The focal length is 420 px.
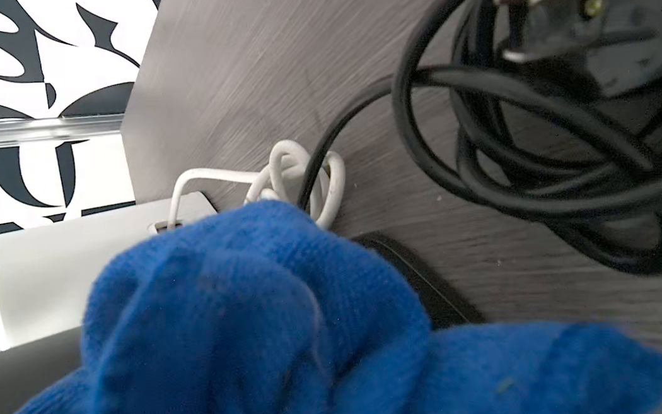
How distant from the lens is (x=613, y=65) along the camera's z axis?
3.93 inches

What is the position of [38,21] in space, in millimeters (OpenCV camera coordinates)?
(-352, -207, 473)

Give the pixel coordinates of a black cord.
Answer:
(619, 87)

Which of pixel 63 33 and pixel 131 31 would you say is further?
pixel 131 31

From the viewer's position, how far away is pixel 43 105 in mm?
665

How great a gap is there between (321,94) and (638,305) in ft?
0.544

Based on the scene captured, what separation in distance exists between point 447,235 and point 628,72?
9.4 cm

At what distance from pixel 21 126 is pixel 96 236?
0.519 meters

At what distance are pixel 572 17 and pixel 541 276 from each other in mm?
80

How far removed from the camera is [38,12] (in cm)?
45.8

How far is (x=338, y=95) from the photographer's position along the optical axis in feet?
0.740

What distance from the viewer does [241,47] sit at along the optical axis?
1.013ft

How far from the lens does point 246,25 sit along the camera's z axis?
296mm

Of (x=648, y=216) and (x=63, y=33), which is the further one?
(x=63, y=33)

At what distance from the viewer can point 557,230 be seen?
0.466 ft

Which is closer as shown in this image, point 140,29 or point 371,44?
point 371,44

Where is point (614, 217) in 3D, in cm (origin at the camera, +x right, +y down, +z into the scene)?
(6.4, 0.2, 10.6)

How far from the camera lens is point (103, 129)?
77.2 cm
